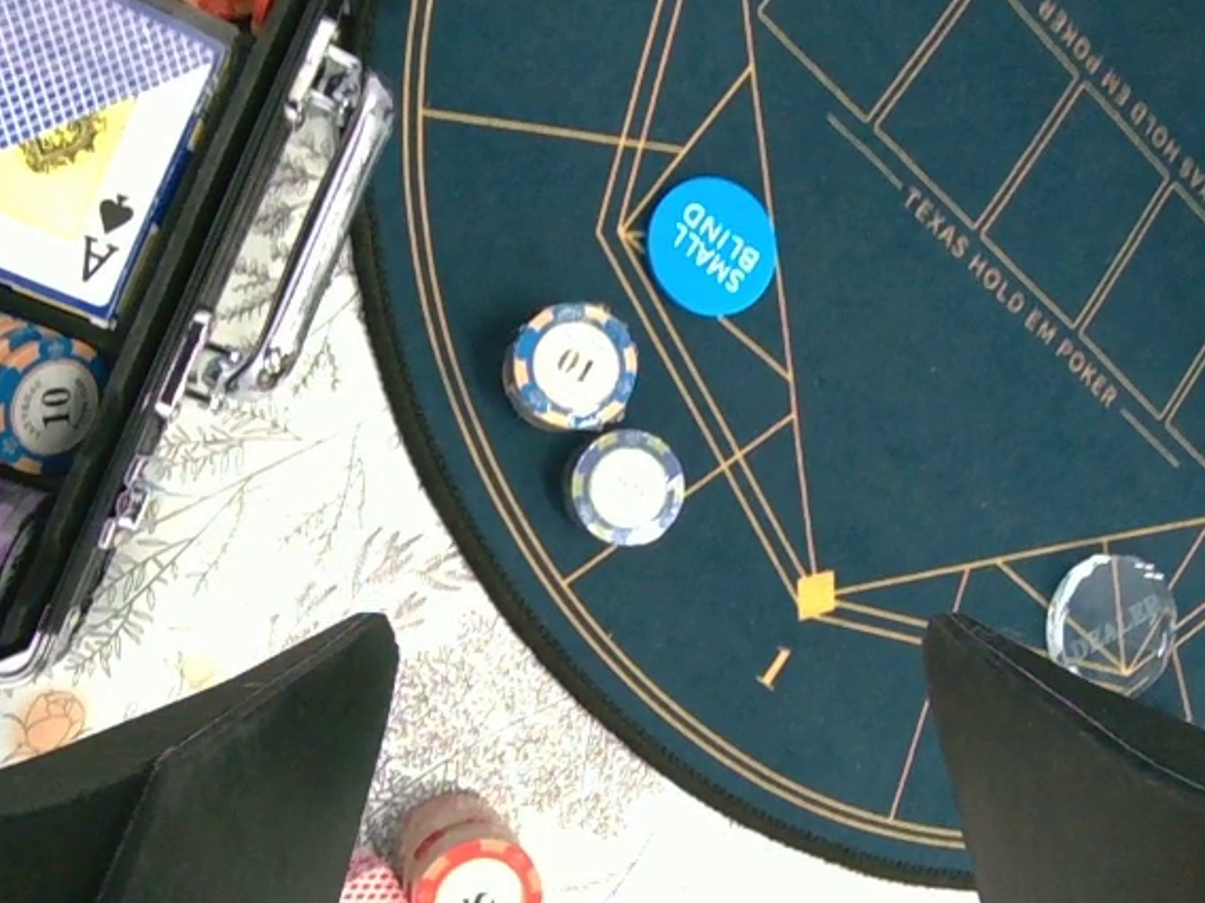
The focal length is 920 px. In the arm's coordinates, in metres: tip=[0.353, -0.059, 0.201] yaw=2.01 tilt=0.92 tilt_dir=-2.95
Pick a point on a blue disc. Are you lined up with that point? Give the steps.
Blue disc: at (713, 253)
Spot straight below the gripper: (511, 564)
Offset right in the image ≈ 0.071 m
Offset up in the image ≈ 0.114 m
Image right, in the arm's axes = (cos(yaw), sin(yaw)) = (cos(2.01), sin(2.01)) = (-0.425, 0.905)
Image up, in the arm's axes = (-sin(yaw), cos(yaw)) = (-0.905, -0.425)
Move = offset right * image right + offset up * image up = 0.071 * (-0.425, 0.905) + 0.114 * (-0.905, -0.425) = (-0.133, 0.016) m
Goal = tip + move = (0.353, -0.059) + (-0.133, 0.016) = (0.220, -0.043) m
Distance to move = sqrt((-0.133)^2 + 0.016^2) = 0.134 m
Lined up (within 0.02 m)? 0.134 >= 0.02, so no
